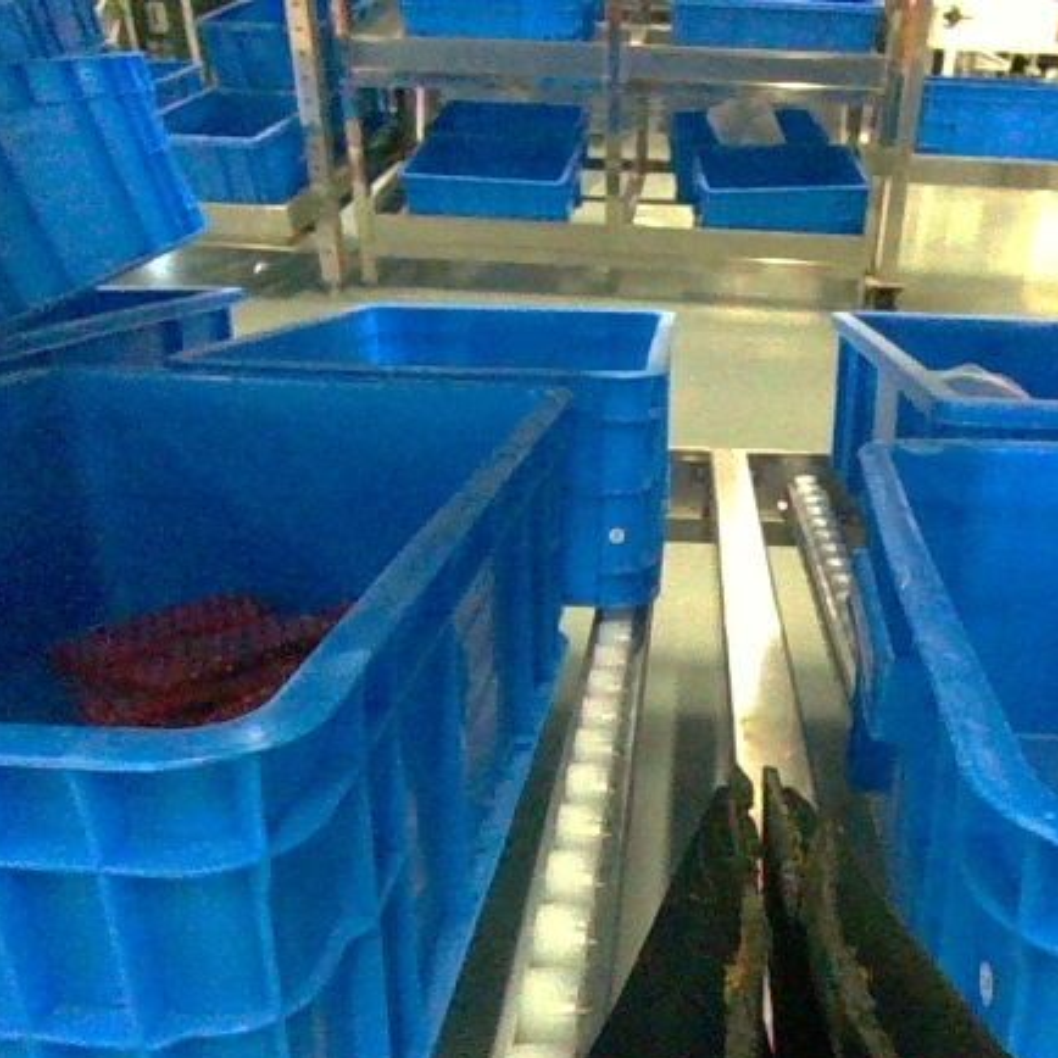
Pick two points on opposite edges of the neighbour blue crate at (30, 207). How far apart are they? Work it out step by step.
Actual size ≈ 18.0 cm
Edges: (22, 64), (37, 308)
Size in pixels = √((37 - 22)² + (308 - 64)²) = 244 px
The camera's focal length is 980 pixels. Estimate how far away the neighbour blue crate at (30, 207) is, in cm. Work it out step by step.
Depth = focal length × actual size / size in pixels = 980 × 18.0 / 244 = 72.3 cm
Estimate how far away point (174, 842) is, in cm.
19.9
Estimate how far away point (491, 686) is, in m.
0.43
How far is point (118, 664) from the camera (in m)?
0.51
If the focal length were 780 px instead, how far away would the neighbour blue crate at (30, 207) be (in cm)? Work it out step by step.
Depth = focal length × actual size / size in pixels = 780 × 18.0 / 244 = 57.5 cm
